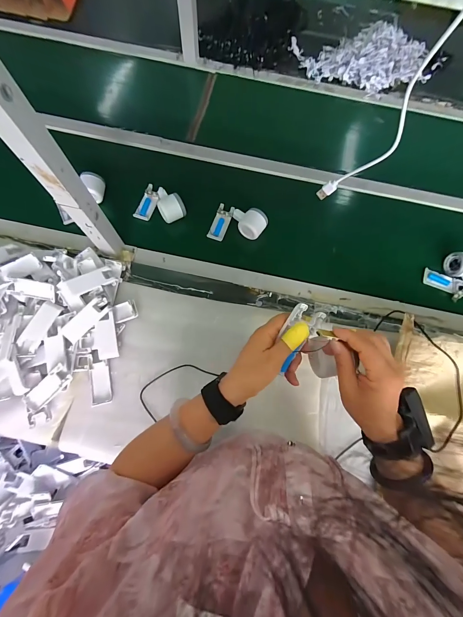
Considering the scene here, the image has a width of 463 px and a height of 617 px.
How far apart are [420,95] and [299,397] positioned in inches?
40.25

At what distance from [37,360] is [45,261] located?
21.7 cm

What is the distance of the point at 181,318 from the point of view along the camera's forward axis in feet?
1.989

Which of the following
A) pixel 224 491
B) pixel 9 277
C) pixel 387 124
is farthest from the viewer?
pixel 387 124

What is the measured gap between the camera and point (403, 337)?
51.1cm

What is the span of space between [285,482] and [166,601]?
14.5 centimetres

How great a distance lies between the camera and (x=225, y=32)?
87.1 centimetres

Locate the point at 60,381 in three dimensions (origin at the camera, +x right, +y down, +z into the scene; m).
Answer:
(-0.331, 0.141, 0.525)

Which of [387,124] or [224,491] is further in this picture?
[387,124]

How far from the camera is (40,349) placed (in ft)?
1.772

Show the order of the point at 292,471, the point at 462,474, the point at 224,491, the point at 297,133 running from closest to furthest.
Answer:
the point at 224,491
the point at 292,471
the point at 462,474
the point at 297,133

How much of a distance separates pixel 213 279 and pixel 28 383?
428mm

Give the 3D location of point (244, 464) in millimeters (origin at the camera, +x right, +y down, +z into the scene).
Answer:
(14, 175, 305)

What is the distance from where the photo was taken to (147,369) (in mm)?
575

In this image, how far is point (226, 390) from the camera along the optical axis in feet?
1.073

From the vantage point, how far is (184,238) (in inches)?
26.44

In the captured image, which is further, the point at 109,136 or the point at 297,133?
the point at 297,133

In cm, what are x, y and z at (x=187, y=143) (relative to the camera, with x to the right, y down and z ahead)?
(-12.5, -47.3, 77.6)

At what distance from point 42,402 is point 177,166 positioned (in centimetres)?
67.0

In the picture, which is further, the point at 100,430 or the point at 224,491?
the point at 100,430

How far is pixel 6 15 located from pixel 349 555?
1.612m

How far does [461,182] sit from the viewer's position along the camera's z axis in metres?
0.983

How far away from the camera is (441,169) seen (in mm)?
942
